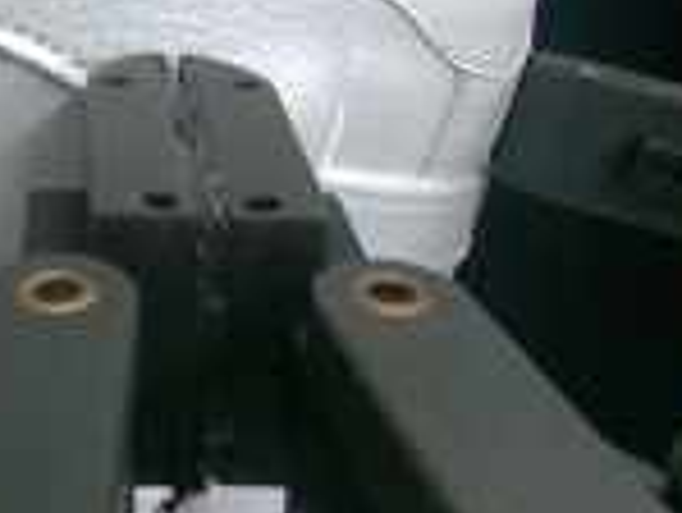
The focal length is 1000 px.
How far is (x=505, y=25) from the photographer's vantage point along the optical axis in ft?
0.628

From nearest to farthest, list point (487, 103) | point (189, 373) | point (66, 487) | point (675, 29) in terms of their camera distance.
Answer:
point (66, 487) → point (189, 373) → point (487, 103) → point (675, 29)

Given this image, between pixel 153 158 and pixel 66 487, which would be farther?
pixel 153 158

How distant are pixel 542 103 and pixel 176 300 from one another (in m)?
0.122

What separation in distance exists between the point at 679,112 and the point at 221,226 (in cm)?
12.2

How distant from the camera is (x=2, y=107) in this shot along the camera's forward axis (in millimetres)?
109

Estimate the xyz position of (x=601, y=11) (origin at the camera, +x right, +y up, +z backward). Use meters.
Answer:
(0.289, 0.281, -1.204)

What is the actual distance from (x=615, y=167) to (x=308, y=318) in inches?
4.91

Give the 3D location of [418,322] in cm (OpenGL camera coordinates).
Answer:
(0.5, -0.5, -7.7)

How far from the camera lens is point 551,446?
66 mm

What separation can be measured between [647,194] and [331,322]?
0.129 m

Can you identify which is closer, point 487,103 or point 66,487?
point 66,487

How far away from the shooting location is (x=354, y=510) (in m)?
0.077

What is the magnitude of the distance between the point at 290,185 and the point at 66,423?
3.7 centimetres

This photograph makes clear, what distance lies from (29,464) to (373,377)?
0.079 ft

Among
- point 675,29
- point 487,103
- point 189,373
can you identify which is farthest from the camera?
point 675,29

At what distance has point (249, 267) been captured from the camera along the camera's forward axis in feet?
0.281

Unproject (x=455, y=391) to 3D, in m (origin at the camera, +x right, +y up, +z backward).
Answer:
(0.007, -0.009, -0.069)

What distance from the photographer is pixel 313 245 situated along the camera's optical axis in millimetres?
87

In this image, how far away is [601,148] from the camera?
189 mm

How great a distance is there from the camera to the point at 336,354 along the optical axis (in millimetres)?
74

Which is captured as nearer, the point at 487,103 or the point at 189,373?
the point at 189,373

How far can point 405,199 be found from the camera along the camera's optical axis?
18.9cm
